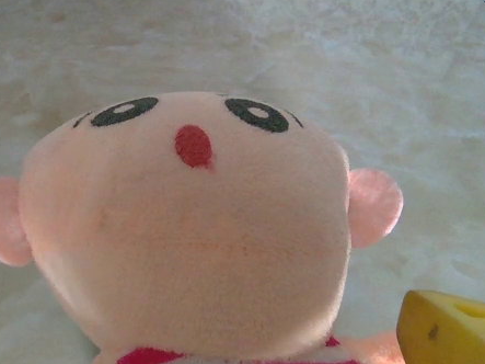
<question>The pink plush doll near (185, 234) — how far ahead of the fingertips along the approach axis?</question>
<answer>Looks like 0.022 metres.</answer>
